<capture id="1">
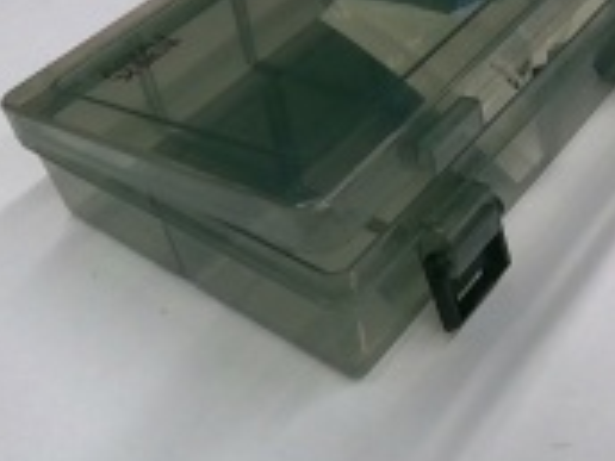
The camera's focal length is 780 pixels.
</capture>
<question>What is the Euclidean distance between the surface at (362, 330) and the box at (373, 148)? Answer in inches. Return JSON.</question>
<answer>{"result_in": 1.8}</answer>
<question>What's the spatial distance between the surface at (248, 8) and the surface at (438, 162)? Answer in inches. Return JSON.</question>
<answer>{"result_in": 5.7}</answer>
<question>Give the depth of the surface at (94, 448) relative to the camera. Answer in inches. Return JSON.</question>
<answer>{"result_in": 7.6}</answer>
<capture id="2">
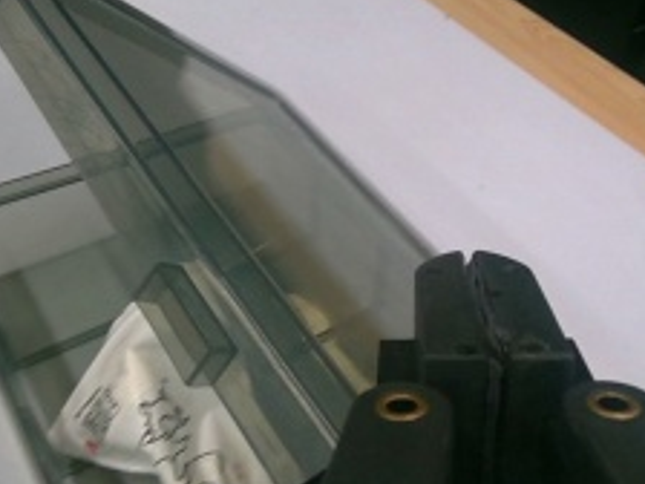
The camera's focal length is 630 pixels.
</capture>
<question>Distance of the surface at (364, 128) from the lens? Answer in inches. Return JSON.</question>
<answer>{"result_in": 13.7}</answer>
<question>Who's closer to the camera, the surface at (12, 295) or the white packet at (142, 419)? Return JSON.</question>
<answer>{"result": "white packet at (142, 419)"}</answer>
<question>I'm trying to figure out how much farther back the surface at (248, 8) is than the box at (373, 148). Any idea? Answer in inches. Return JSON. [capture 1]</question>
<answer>{"result_in": 5.1}</answer>
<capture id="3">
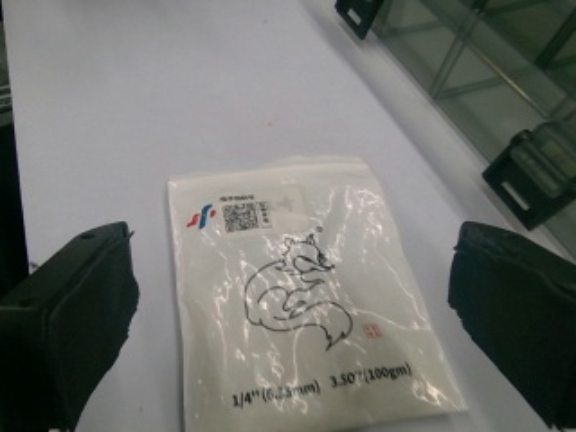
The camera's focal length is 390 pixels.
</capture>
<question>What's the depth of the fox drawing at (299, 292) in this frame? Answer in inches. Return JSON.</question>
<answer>{"result_in": 5.1}</answer>
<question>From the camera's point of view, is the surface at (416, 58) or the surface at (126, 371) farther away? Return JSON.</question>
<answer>{"result": "surface at (416, 58)"}</answer>
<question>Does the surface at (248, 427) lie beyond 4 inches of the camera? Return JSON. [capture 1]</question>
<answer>{"result": true}</answer>
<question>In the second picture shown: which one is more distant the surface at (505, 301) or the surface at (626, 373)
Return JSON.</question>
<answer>{"result": "surface at (626, 373)"}</answer>
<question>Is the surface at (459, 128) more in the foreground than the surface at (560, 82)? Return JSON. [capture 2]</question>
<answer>{"result": true}</answer>
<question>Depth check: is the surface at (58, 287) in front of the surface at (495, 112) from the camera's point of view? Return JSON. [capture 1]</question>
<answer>{"result": false}</answer>
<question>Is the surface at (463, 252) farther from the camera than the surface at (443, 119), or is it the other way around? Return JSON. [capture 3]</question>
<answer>{"result": "surface at (443, 119)"}</answer>
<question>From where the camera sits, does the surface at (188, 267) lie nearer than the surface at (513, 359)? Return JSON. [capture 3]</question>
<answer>{"result": false}</answer>
